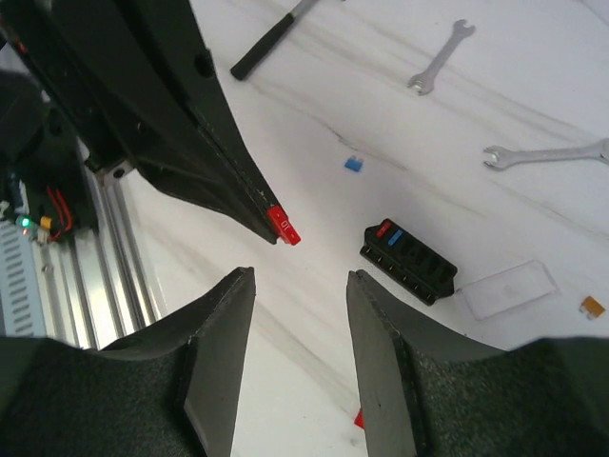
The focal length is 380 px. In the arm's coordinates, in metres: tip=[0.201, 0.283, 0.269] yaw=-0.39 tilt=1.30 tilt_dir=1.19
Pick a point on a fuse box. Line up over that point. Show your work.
Fuse box: pixel (408, 260)
Spot straight below the gripper: (307, 351)
Gap right in the picture ≈ 0.103 m
Gap up in the picture ≈ 0.086 m
Picture right, in the arm's axes = (cos(yaw), sin(yaw)) = (cos(-0.39), sin(-0.39)) = (0.925, -0.380)
Picture up, in the arm's axes = (-sin(yaw), cos(yaw)) = (0.380, 0.925)
Move = gap right × picture right + gap up × picture up = 0.103 × (0.925, -0.380) + 0.086 × (0.380, 0.925) = (0.128, 0.040) m
Target = tip + move = (0.201, 0.283) + (0.128, 0.040) = (0.329, 0.323) m
Distance to move = √(0.128² + 0.040²) = 0.134 m
Already lined up (within 0.02 m)? 0.134 ≥ 0.02, so no
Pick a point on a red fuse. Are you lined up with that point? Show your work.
Red fuse: pixel (284, 224)
Spot straight below the gripper: (307, 351)
Gap right in the picture ≈ -0.005 m
Gap up in the picture ≈ 0.026 m
Picture right, in the arm's axes = (cos(yaw), sin(yaw)) = (cos(-0.39), sin(-0.39)) = (0.925, -0.380)
Picture up, in the arm's axes = (-sin(yaw), cos(yaw)) = (0.380, 0.925)
Move = gap right × picture right + gap up × picture up = -0.005 × (0.925, -0.380) + 0.026 × (0.380, 0.925) = (0.005, 0.026) m
Target = tip + move = (0.201, 0.283) + (0.005, 0.026) = (0.206, 0.309) m
Distance to move = √(0.005² + 0.026²) = 0.026 m
Lined up (within 0.02 m)? 0.026 ≥ 0.02, so no
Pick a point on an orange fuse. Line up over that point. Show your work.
Orange fuse: pixel (593, 307)
Spot straight below the gripper: (307, 351)
Gap right in the picture ≈ 0.294 m
Gap up in the picture ≈ 0.042 m
Picture right, in the arm's axes = (cos(yaw), sin(yaw)) = (cos(-0.39), sin(-0.39)) = (0.925, -0.380)
Picture up, in the arm's axes = (-sin(yaw), cos(yaw)) = (0.380, 0.925)
Move = gap right × picture right + gap up × picture up = 0.294 × (0.925, -0.380) + 0.042 × (0.380, 0.925) = (0.288, -0.073) m
Target = tip + move = (0.201, 0.283) + (0.288, -0.073) = (0.489, 0.210) m
Distance to move = √(0.288² + (-0.073)²) = 0.297 m
Already lined up (within 0.02 m)? 0.297 ≥ 0.02, so no
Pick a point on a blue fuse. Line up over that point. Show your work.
Blue fuse: pixel (353, 164)
Spot straight below the gripper: (307, 351)
Gap right in the picture ≈ 0.055 m
Gap up in the picture ≈ 0.221 m
Picture right, in the arm's axes = (cos(yaw), sin(yaw)) = (cos(-0.39), sin(-0.39)) = (0.925, -0.380)
Picture up, in the arm's axes = (-sin(yaw), cos(yaw)) = (0.380, 0.925)
Move = gap right × picture right + gap up × picture up = 0.055 × (0.925, -0.380) + 0.221 × (0.380, 0.925) = (0.135, 0.184) m
Target = tip + move = (0.201, 0.283) + (0.135, 0.184) = (0.336, 0.467) m
Distance to move = √(0.135² + 0.184²) = 0.228 m
Already lined up (within 0.02 m)? 0.228 ≥ 0.02, so no
